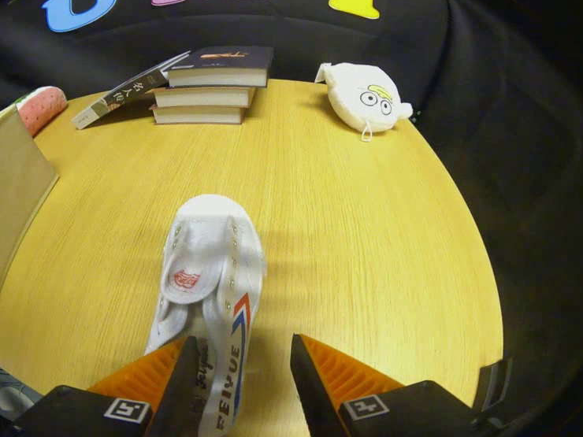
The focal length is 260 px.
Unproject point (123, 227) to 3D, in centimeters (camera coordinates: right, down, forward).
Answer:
(-19.7, 0.9, 25.9)

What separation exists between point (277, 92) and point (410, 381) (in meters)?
0.62

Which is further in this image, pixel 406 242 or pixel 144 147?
pixel 144 147

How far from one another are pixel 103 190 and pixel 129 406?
351 millimetres

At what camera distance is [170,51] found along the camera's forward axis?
1.823ft

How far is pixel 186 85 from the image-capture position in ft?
1.13

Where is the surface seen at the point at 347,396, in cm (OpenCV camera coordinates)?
(2.6, 7.7, 7.5)

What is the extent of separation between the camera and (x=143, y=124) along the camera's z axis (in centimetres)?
41.8

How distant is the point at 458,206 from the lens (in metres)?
0.34

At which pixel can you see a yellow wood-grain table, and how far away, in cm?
[366,246], 27.1 cm

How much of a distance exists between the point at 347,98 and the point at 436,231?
0.918ft

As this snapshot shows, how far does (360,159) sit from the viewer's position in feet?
1.23

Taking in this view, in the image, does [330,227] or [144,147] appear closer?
[330,227]

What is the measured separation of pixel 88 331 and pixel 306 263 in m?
0.24

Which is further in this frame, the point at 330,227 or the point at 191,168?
the point at 191,168

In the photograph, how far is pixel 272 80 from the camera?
0.58 metres

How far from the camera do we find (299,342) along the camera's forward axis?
12.9 centimetres

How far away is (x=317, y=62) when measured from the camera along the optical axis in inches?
26.30
